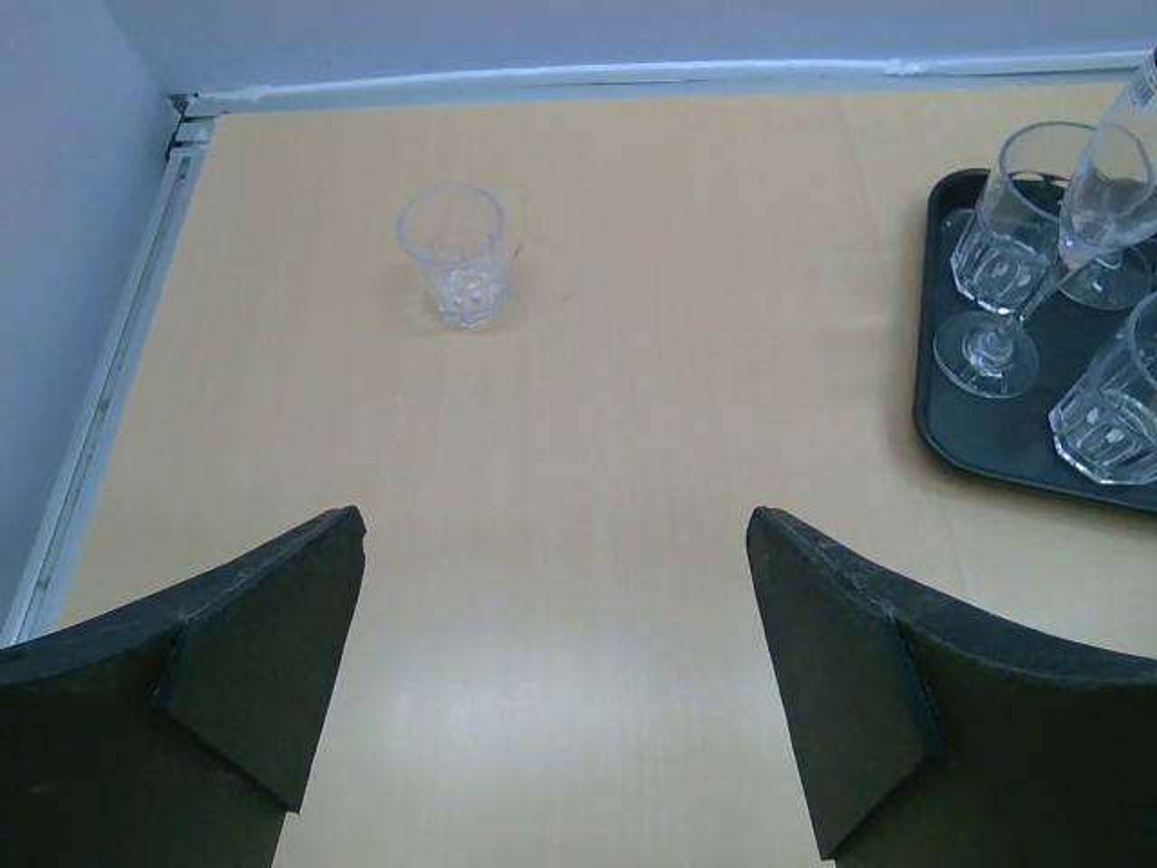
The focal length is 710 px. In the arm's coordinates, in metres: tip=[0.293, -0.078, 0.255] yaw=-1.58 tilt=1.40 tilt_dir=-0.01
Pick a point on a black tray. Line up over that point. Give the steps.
Black tray: pixel (995, 438)
Going straight down, the gripper lands at: (588, 709)
Offset right in the picture ≈ 0.245 m
Offset up in the picture ≈ 0.147 m
Picture right, in the arm's axes = (cos(yaw), sin(yaw)) = (cos(-1.58), sin(-1.58)) = (-0.009, -1.000)
Picture up, in the arm's axes = (-sin(yaw), cos(yaw)) = (1.000, -0.009)
Move = offset right * picture right + offset up * picture up = 0.245 * (-0.009, -1.000) + 0.147 * (1.000, -0.009) = (0.145, -0.246) m
New position = tip + move = (0.293, -0.078) + (0.145, -0.246) = (0.438, -0.324) m
Distance to move = sqrt(0.145^2 + (-0.246)^2) = 0.286 m
Lined up before the move (within 0.02 m)? 0.286 >= 0.02, so no
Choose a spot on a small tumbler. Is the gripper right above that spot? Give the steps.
Small tumbler: pixel (452, 226)
Going straight down, the gripper lands at: (588, 709)
Offset right in the picture ≈ -0.087 m
Offset up in the picture ≈ 0.301 m
Picture right, in the arm's axes = (cos(yaw), sin(yaw)) = (cos(-1.58), sin(-1.58)) = (-0.009, -1.000)
Picture up, in the arm's axes = (-sin(yaw), cos(yaw)) = (1.000, -0.009)
Move = offset right * picture right + offset up * picture up = -0.087 * (-0.009, -1.000) + 0.301 * (1.000, -0.009) = (0.302, 0.084) m
New position = tip + move = (0.293, -0.078) + (0.302, 0.084) = (0.595, 0.006) m
Distance to move = sqrt(0.302^2 + 0.084^2) = 0.313 m
Lined up (within 0.02 m)? 0.313 >= 0.02, so no
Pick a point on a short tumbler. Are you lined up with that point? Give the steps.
Short tumbler: pixel (1103, 424)
Going straight down, the gripper lands at: (588, 709)
Offset right in the picture ≈ 0.282 m
Offset up in the picture ≈ 0.135 m
Picture right, in the arm's axes = (cos(yaw), sin(yaw)) = (cos(-1.58), sin(-1.58)) = (-0.009, -1.000)
Picture up, in the arm's axes = (-sin(yaw), cos(yaw)) = (1.000, -0.009)
Move = offset right * picture right + offset up * picture up = 0.282 * (-0.009, -1.000) + 0.135 * (1.000, -0.009) = (0.132, -0.283) m
New position = tip + move = (0.293, -0.078) + (0.132, -0.283) = (0.425, -0.361) m
Distance to move = sqrt(0.132^2 + (-0.283)^2) = 0.312 m
Lined up (within 0.02 m)? 0.312 >= 0.02, so no
